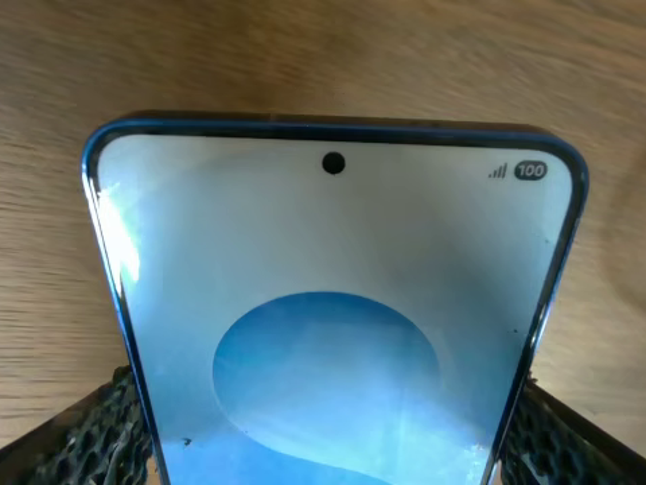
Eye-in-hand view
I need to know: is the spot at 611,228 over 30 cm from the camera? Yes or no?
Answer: no
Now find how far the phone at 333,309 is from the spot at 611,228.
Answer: 13.8 cm
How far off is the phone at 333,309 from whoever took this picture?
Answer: 7.4 cm
